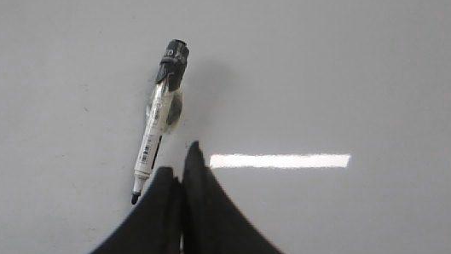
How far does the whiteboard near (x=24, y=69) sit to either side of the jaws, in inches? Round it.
5 inches left

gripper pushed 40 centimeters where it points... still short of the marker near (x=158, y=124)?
No

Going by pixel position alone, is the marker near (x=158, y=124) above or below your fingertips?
Above

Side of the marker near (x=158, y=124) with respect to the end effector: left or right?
Left

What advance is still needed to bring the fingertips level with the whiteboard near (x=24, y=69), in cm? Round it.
27 centimeters

